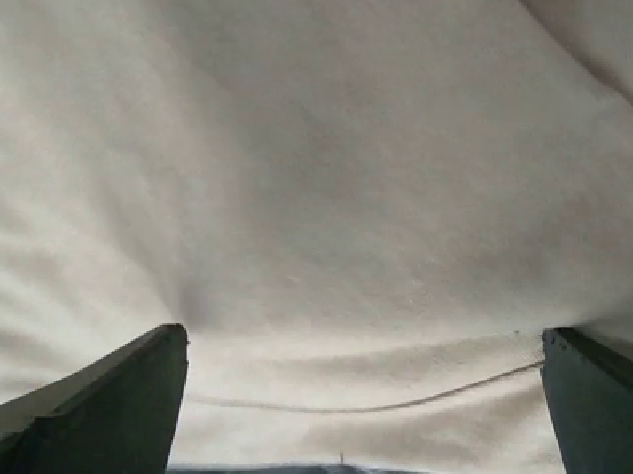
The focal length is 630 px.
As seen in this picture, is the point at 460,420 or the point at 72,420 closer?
the point at 72,420

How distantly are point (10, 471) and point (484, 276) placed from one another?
9.5 centimetres

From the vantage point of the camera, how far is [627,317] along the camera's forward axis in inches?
5.09

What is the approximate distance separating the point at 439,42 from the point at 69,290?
13.5 cm

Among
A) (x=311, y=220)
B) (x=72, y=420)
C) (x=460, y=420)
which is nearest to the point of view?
(x=72, y=420)

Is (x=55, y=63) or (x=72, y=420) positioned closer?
(x=72, y=420)

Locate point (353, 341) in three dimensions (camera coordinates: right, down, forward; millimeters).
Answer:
(9, 27, 158)

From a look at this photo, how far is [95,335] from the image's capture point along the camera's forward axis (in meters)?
0.202

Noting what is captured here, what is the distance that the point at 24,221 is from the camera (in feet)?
0.608

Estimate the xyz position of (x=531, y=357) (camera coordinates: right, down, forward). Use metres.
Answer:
(0.052, 0.029, 0.147)

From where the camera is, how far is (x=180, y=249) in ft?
0.542

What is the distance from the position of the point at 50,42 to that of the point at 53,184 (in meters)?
0.041

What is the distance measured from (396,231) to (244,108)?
4.3cm

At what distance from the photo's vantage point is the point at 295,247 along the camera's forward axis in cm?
15.0

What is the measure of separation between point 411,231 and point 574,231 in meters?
0.035

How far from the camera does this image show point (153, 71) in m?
0.140

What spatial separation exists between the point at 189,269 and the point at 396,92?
73mm

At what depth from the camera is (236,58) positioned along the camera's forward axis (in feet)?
0.437

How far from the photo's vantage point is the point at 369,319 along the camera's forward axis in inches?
5.95

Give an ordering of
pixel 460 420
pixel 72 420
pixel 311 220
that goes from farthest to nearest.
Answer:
pixel 460 420 > pixel 311 220 > pixel 72 420

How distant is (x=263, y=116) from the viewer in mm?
138

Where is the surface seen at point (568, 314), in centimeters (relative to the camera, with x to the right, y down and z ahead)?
(5.5, 1.7, 13.3)
